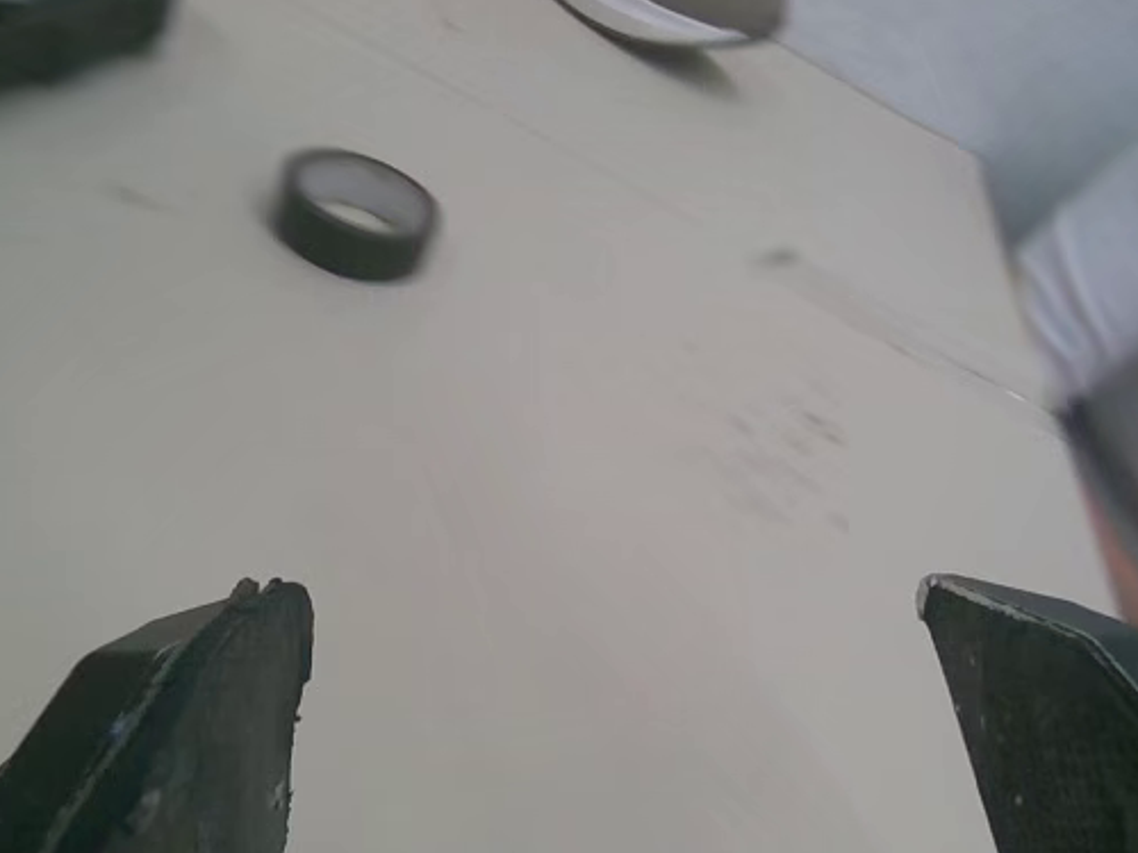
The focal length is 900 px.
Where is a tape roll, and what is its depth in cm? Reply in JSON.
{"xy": [353, 212], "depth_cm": 28.8}
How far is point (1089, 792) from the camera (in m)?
0.070
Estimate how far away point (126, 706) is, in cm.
6.5
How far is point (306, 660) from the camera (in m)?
0.101
